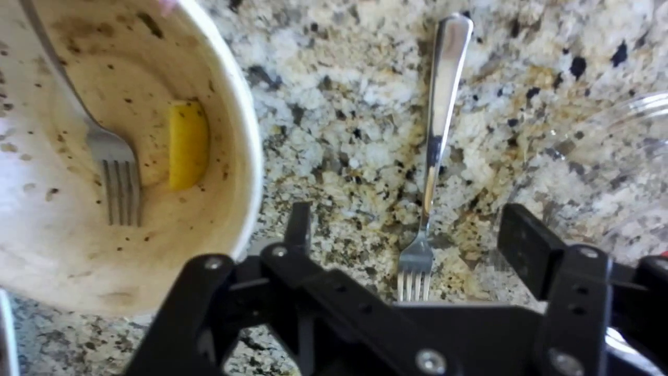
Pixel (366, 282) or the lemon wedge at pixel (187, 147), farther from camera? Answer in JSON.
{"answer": "pixel (366, 282)"}
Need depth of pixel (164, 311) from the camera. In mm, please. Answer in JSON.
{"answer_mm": 90}
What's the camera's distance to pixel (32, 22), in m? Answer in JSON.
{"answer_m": 0.213}
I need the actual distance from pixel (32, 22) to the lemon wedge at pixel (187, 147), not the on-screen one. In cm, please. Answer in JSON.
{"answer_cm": 10.6}
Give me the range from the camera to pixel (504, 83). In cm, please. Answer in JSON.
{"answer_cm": 22.8}
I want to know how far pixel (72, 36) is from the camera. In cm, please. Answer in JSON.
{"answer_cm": 22.1}
